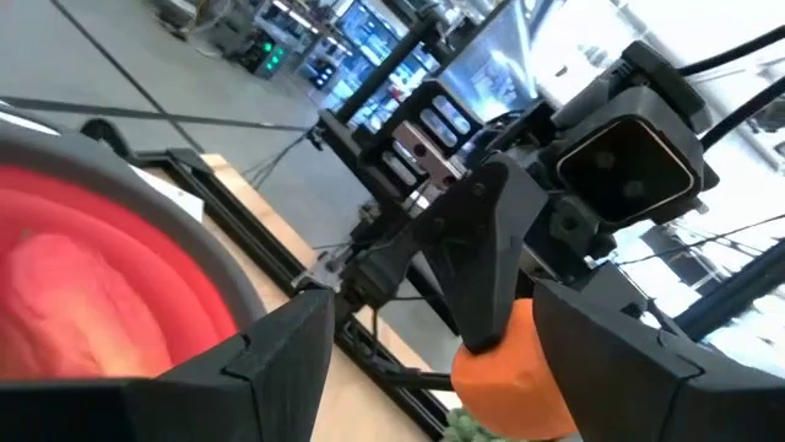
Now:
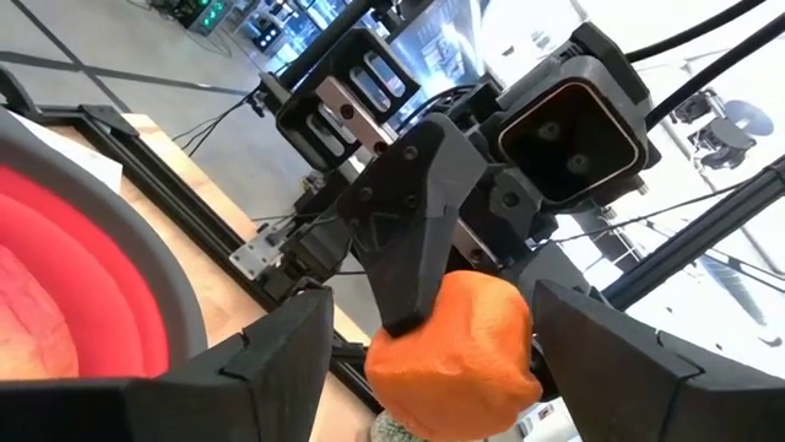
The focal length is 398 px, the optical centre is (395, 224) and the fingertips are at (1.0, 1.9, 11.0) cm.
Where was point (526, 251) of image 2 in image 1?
[585, 269]
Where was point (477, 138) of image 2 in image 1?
[537, 167]
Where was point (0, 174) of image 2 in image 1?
[102, 204]
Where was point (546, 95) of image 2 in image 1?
[601, 129]
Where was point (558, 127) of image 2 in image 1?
[613, 156]
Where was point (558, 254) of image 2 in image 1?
[616, 273]
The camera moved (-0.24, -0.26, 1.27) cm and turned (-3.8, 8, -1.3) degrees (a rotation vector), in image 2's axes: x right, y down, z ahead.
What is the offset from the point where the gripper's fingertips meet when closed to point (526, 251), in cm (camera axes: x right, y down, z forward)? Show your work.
In image 1: (585, 269)
Lens distortion: small
With the camera's turn undone = (585, 269) rotated by (3.8, -8, 1.3) degrees = (519, 244)
Parallax in x = 519 - 526 = -7 px, too small to triangulate
Estimated depth ≈ 17.3 cm
Right of the camera = (x - centre x) × depth / focal length = (526 - 395) × 17.3 / 398 = 5.7 cm
Down from the camera = (y - centre y) × depth / focal length = (251 - 224) × 17.3 / 398 = 1.2 cm
Offset = (right, down, depth) - fingertips = (5.7, 1.2, 17.3) - (1.0, 1.9, 11.0) = (4.7, -0.7, 6.3) cm
Between the fingers? no
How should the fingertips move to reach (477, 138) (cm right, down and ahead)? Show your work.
In image 1: (537, 167)
Lens distortion: small
With the camera's turn undone = (537, 167) rotated by (3.8, -8, 1.3) degrees = (480, 145)
Parallax in y = 145 - 138 = 7 px, too small to triangulate
Estimated depth ≈ 17.8 cm
Right of the camera = (x - centre x) × depth / focal length = (477 - 395) × 17.8 / 398 = 3.7 cm
Down from the camera = (y - centre y) × depth / focal length = (138 - 224) × 17.8 / 398 = -3.8 cm
Offset = (right, down, depth) - fingertips = (3.7, -3.8, 17.8) - (1.0, 1.9, 11.0) = (2.7, -5.7, 6.8) cm
Between the fingers? no
